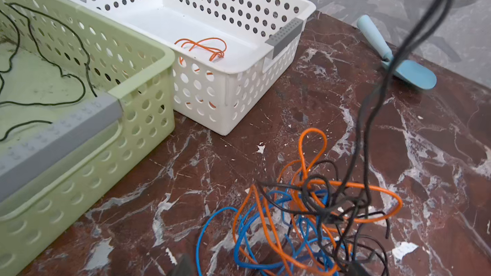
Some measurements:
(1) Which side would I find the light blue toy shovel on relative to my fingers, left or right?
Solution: right
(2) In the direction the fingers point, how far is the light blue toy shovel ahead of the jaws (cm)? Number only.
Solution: 32.7
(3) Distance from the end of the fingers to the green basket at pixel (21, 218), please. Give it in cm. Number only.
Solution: 14.8
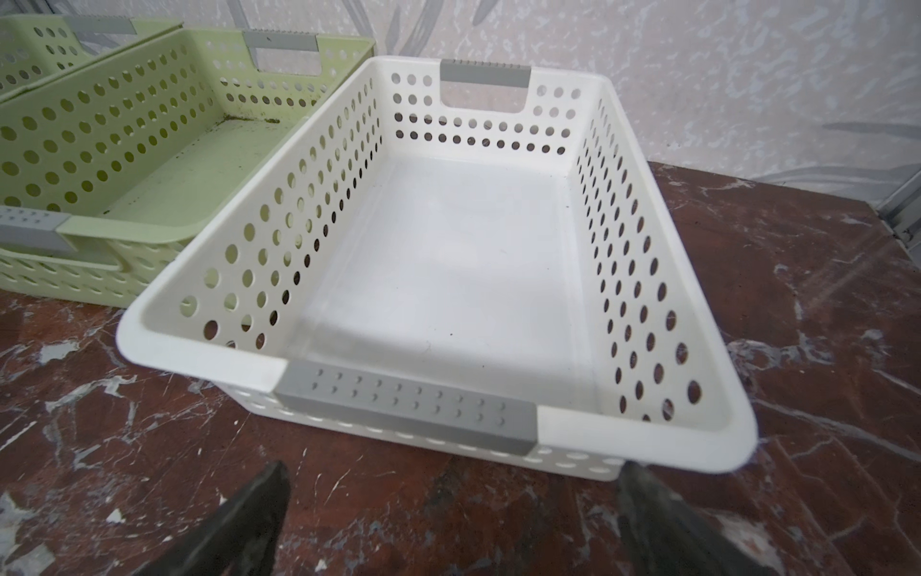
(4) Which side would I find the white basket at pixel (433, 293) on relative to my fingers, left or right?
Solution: left
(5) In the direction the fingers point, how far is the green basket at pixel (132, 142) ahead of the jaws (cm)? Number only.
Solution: 25.6
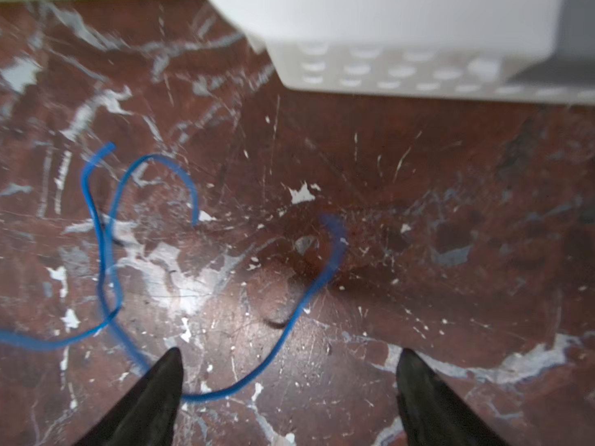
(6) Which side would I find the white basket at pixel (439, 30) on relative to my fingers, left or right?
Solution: right
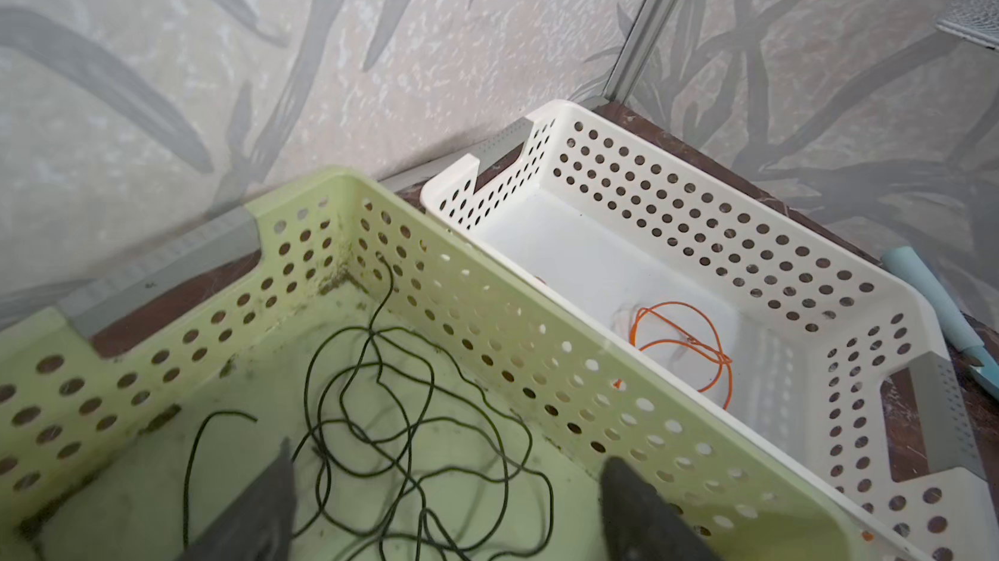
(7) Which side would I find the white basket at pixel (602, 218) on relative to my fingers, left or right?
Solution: right
